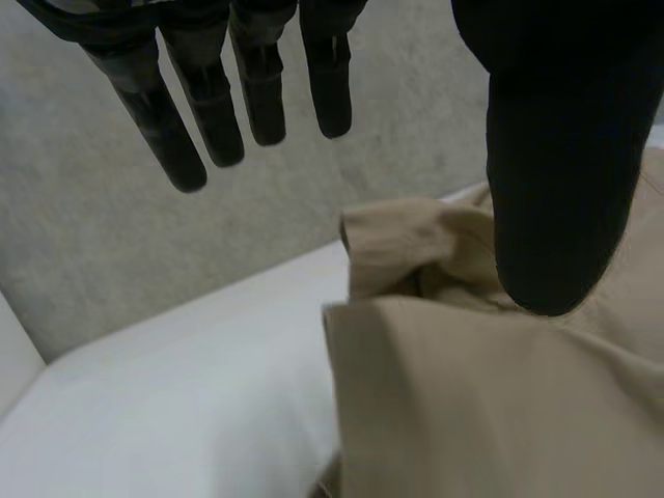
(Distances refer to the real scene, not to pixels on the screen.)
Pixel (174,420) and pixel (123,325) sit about 38.4 cm from each other.
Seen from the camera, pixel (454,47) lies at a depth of 76.0 cm.
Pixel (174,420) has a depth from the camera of 36.4 cm.
